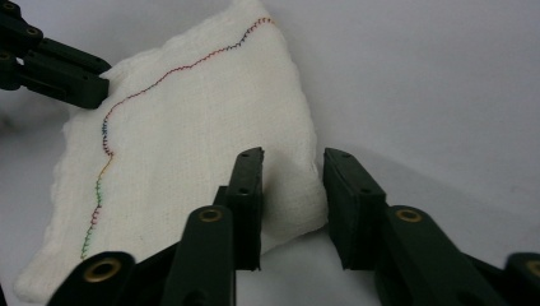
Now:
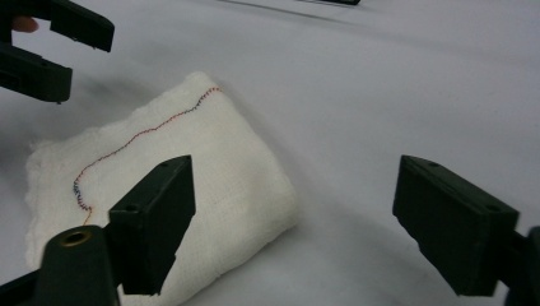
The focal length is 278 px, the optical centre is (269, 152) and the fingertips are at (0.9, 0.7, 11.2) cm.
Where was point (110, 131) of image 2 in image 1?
[142, 64]
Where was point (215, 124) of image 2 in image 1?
[258, 70]
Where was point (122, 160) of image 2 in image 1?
[150, 102]
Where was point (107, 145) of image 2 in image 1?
[138, 82]
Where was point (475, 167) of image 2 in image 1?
out of view
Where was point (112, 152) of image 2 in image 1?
[142, 90]
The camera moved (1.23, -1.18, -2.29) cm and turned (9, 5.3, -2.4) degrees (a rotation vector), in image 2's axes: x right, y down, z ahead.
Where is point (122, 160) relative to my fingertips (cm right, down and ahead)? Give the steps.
In image 1: (150, 102)
Lens distortion: small
With the camera's turn undone = (150, 102) rotated by (-9, -5.3, 2.4) degrees = (122, 139)
Disparity in y = 139 - 160 = -21 px
Pixels from centre = 139 - 152 = -13 px
Depth = (focal length * move down - pixels from centre * move ahead) / disparity = (278 * (-1.18) - (-13) * (-2.29)) / (-21) = (-328.04 - 29.77) / (-21) = -357.81 / (-21) = 17.0 cm
Right of the camera = (x - centre x) * depth / focal length = (122 - 269) * 17.0 / 278 = -9.0 cm
Down from the camera = (y - centre y) * depth / focal length = (160 - 152) * 17.0 / 278 = 0.5 cm
From the fingertips = (right, down, depth) - fingertips = (-9.0, 0.5, 17.0) - (0.9, 0.7, 11.2) = (-9.9, -0.2, 5.8) cm
If I closed now, would that point be between the fingertips? no
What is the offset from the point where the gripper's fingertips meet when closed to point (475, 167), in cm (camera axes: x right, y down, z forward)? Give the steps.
In image 1: out of view, so can't triangulate
Depth ≈ 13.3 cm
Right of the camera = (x - centre x) * depth / focal length = (475 - 269) * 13.3 / 278 = 9.9 cm
Down from the camera = (y - centre y) * depth / focal length = (167 - 152) * 13.3 / 278 = 0.7 cm
From the fingertips = (right, down, depth) - fingertips = (9.9, 0.7, 13.3) - (0.9, 0.7, 11.2) = (9.0, 0.0, 2.1) cm
If I closed now, would that point be between the fingertips? no
